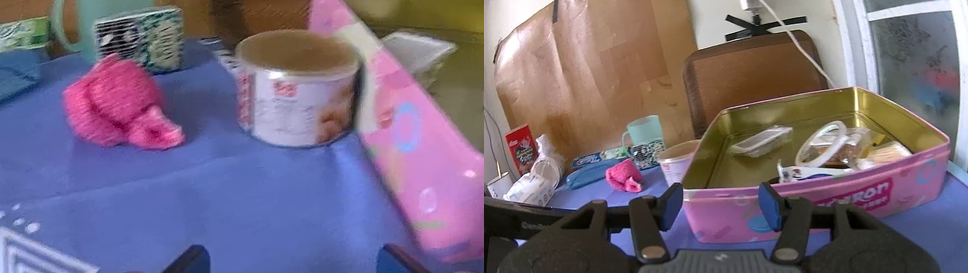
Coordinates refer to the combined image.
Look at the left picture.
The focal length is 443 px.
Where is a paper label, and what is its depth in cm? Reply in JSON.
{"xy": [298, 94], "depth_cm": 27.3}
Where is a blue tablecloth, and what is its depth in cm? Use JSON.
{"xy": [279, 206], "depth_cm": 24.9}
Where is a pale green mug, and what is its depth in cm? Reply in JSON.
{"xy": [110, 2], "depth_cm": 34.8}
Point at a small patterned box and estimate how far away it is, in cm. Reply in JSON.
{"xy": [139, 37], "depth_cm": 34.5}
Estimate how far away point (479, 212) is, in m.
0.204
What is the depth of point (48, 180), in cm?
24.2
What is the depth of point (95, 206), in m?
0.230
